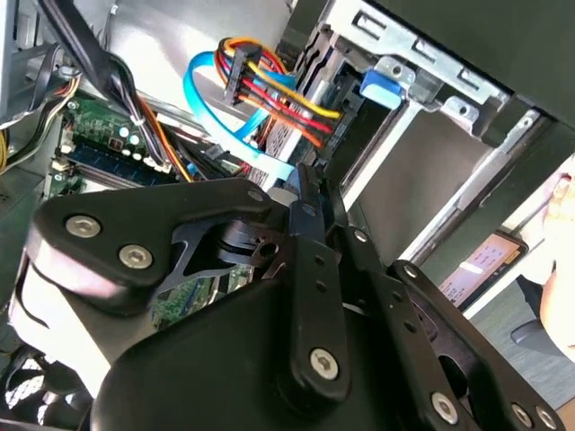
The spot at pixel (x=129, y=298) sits 0.067 m from the camera.
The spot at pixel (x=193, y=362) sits 0.061 m from the camera.
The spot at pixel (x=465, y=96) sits 0.148 m from the camera.
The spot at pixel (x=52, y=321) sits 0.071 m from the camera.
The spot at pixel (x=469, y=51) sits 0.125 m from the camera.
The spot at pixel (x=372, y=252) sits 0.118 m from the camera.
